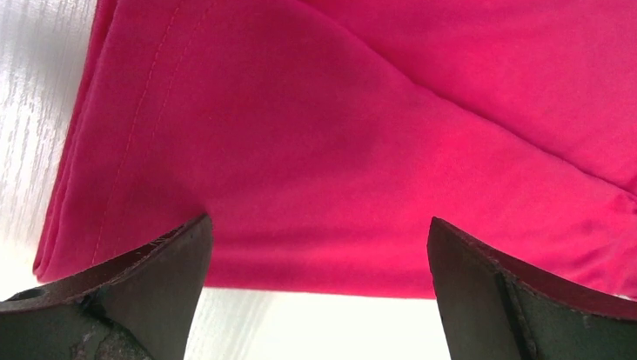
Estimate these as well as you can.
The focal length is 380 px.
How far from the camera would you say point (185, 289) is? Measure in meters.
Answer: 0.120 meters.
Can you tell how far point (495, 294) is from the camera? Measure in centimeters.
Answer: 9.1 centimeters.
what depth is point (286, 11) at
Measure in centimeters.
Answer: 12.7 centimeters.
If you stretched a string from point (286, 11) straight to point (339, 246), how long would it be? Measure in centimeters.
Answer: 11.7 centimeters.
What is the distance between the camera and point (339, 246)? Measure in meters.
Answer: 0.196 meters.
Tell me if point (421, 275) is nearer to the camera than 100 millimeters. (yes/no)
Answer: No.
